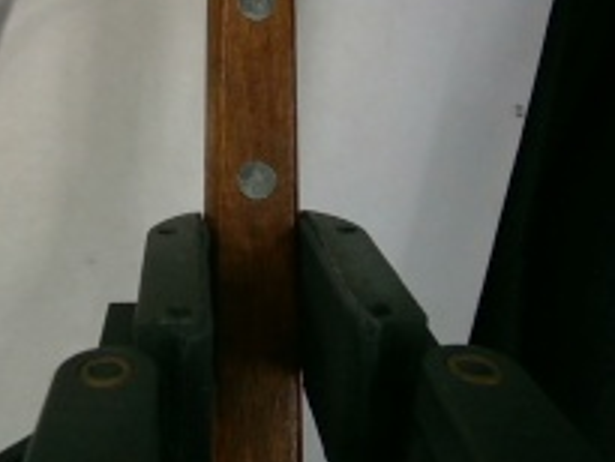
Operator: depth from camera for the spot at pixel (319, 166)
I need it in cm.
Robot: Roughly 15.1 centimeters.
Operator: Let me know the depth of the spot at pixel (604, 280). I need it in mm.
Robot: Close to 206 millimeters.
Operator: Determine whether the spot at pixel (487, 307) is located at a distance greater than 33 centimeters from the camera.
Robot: no
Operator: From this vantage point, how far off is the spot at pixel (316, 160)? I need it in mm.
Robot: Around 150 millimeters.
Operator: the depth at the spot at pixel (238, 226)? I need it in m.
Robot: It's 0.089 meters away.
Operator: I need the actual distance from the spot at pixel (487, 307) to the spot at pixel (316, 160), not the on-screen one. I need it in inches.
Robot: It comes to 2.4 inches.
